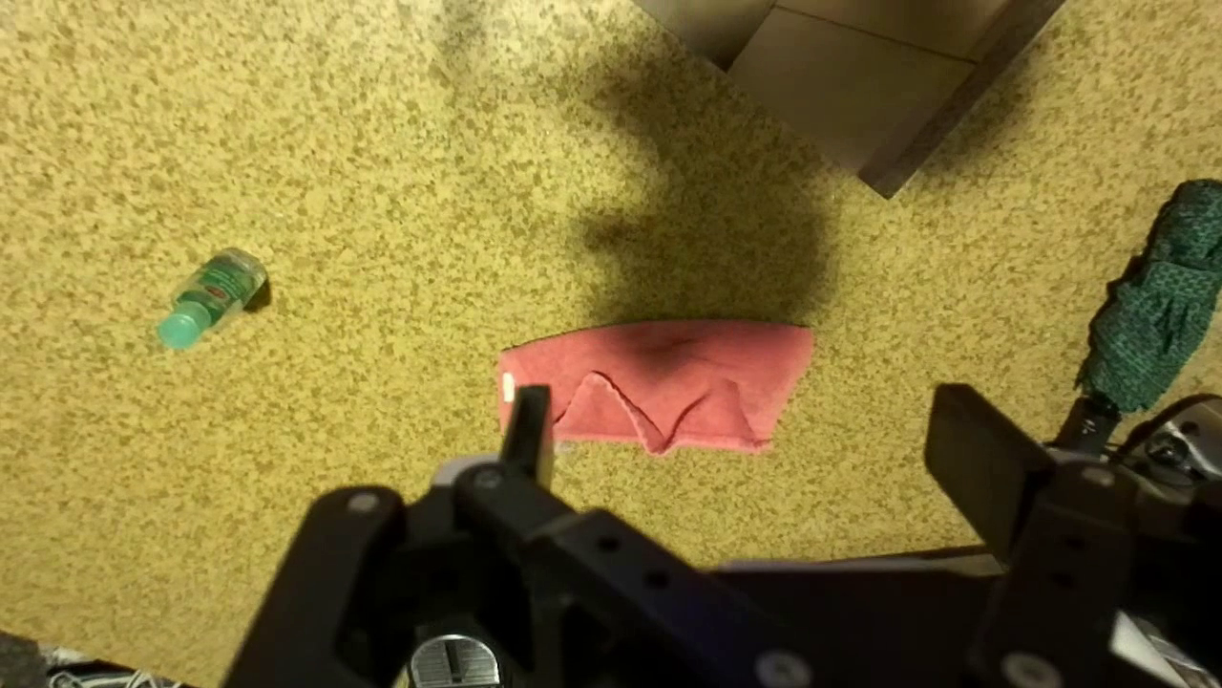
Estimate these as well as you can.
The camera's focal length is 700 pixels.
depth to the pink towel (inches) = 24.3
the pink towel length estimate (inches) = 10.4
